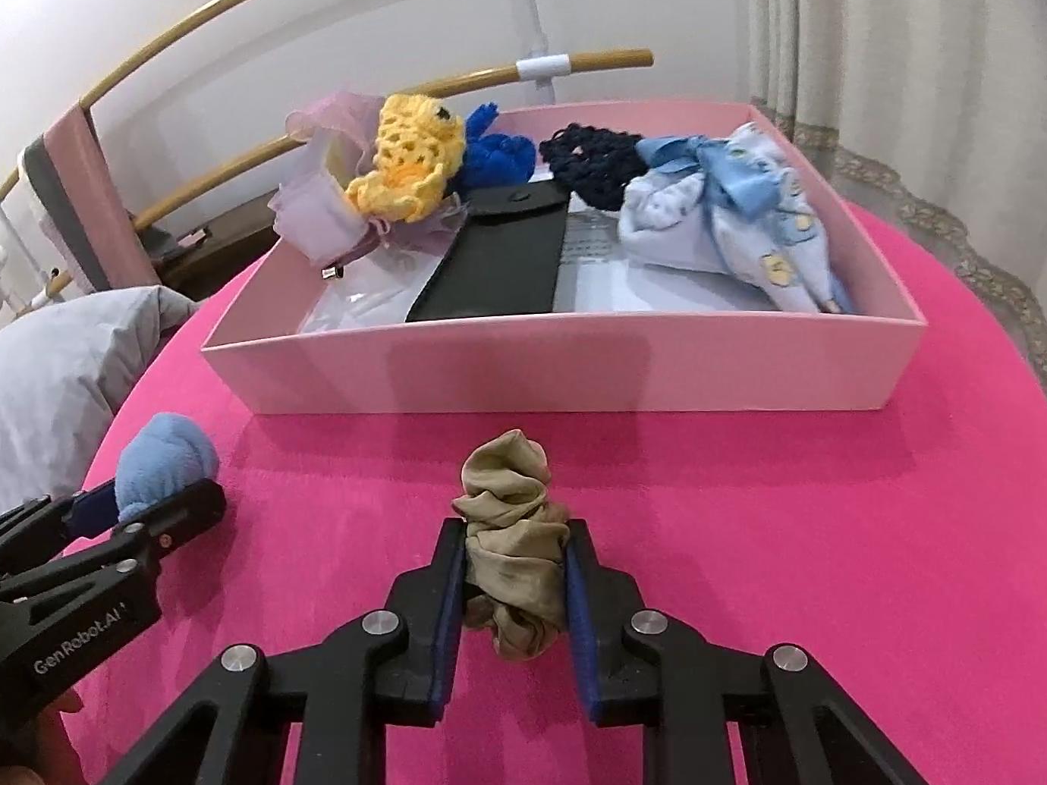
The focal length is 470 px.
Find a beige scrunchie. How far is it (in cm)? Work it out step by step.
Pixel: (510, 535)
Edge pixels: (466, 550), (566, 539)
Size in the image = sqrt((566 - 466)**2 + (550 - 539)**2) = 101 px
Physical size ~ 2.4 cm
Distance from the camera = focal length * physical size / size in the image = 470 * 2.4 / 101 = 11.2 cm
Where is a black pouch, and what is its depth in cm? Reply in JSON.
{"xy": [498, 266], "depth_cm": 18.5}
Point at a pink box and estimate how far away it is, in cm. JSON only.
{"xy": [562, 372], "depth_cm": 15.5}
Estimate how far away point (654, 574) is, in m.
0.13
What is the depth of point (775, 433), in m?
0.15
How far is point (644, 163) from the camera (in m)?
0.20
